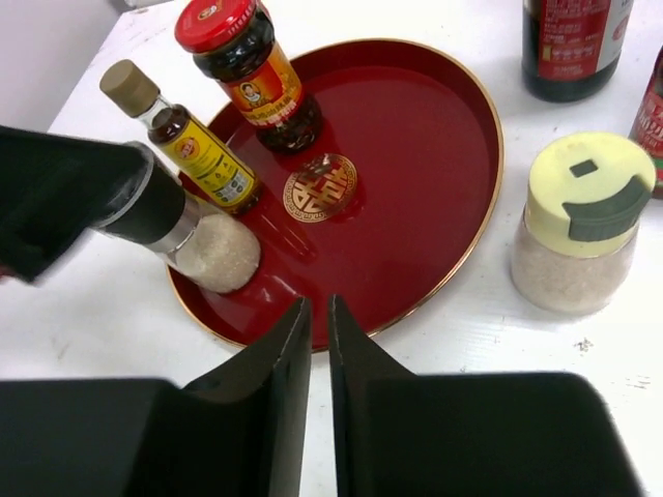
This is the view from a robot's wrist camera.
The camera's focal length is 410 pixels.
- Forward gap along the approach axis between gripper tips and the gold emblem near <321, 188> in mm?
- I'd say 190mm.
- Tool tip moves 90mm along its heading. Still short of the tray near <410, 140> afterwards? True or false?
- true
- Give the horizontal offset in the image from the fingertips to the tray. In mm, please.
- I'd say 71mm right.
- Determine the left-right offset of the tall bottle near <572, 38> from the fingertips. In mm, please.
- 159mm right, roughly.
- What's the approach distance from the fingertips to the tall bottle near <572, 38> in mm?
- About 188mm along the axis.
